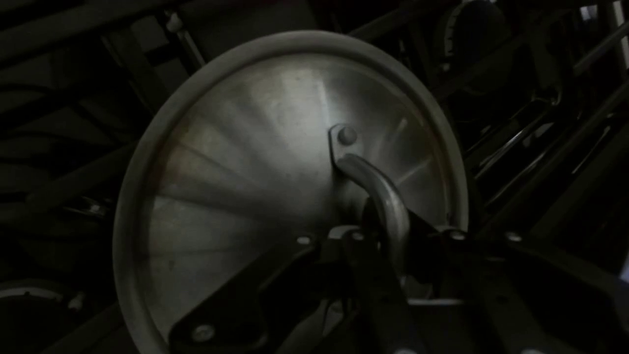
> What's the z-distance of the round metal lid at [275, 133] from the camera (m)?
0.16m
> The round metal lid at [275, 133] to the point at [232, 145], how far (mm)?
20mm
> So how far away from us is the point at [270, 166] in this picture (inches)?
6in
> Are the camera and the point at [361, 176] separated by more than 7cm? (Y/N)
Y
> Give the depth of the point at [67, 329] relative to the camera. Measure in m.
0.16m
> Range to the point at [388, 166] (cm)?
19cm
